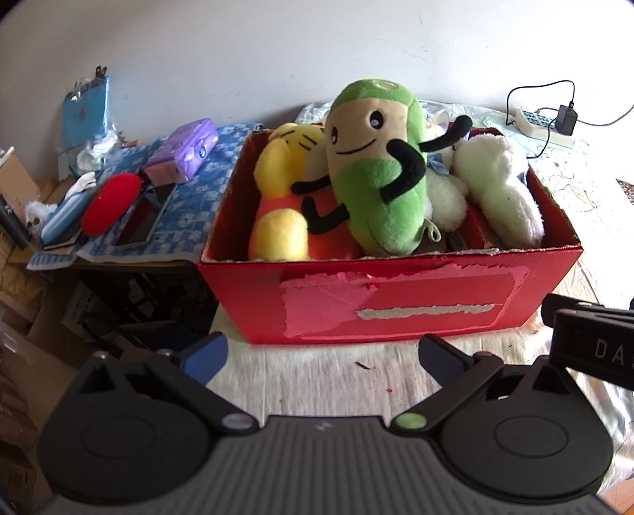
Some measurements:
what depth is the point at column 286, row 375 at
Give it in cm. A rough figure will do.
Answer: Roughly 26 centimetres.
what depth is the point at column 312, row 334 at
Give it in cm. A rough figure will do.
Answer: Roughly 26 centimetres.
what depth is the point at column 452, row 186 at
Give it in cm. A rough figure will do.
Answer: Roughly 23 centimetres.
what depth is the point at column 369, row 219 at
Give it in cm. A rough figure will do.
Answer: Roughly 18 centimetres.
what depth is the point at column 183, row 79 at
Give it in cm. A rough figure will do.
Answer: Roughly 59 centimetres.
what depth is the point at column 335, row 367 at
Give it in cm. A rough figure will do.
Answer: Roughly 26 centimetres.
